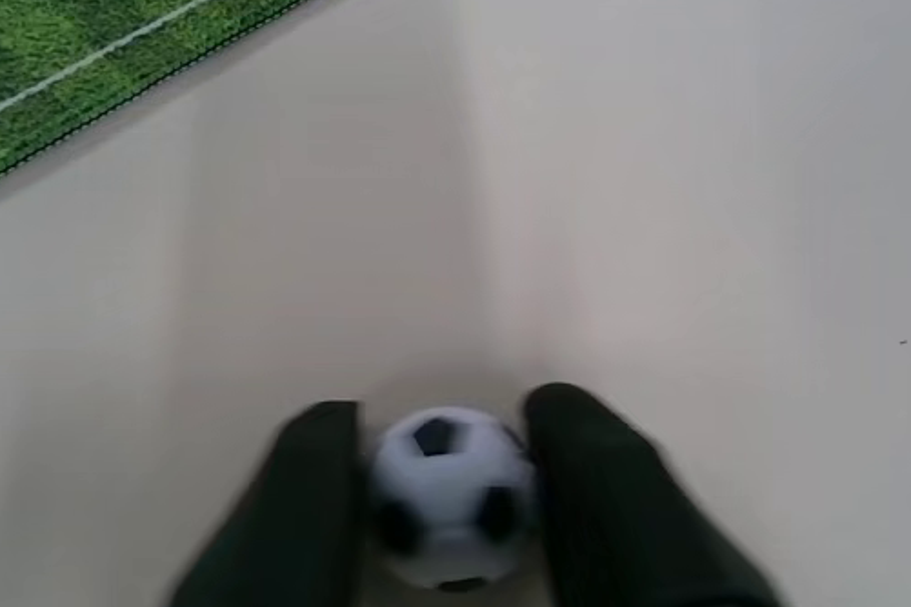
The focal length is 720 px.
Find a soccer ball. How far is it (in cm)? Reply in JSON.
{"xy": [453, 495], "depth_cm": 8.0}
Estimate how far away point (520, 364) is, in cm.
10.8
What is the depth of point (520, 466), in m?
0.083
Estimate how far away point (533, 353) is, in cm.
10.9
